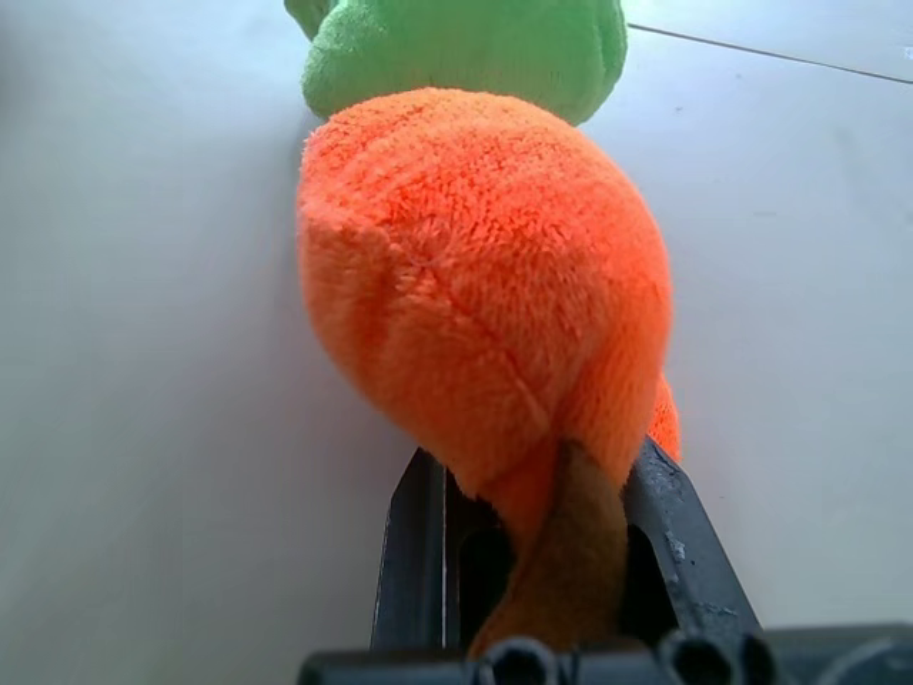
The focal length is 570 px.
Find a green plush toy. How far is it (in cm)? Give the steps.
Location: (552, 53)
Edge pixels: (307, 62), (622, 62)
Size in the image = 622 - 307 = 315 px
Real size ≈ 6.7 cm
Depth = focal length × real size / size in the image = 570 × 6.7 / 315 = 12.1 cm
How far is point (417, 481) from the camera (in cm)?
7.0
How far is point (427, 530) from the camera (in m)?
0.06
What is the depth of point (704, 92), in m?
0.18
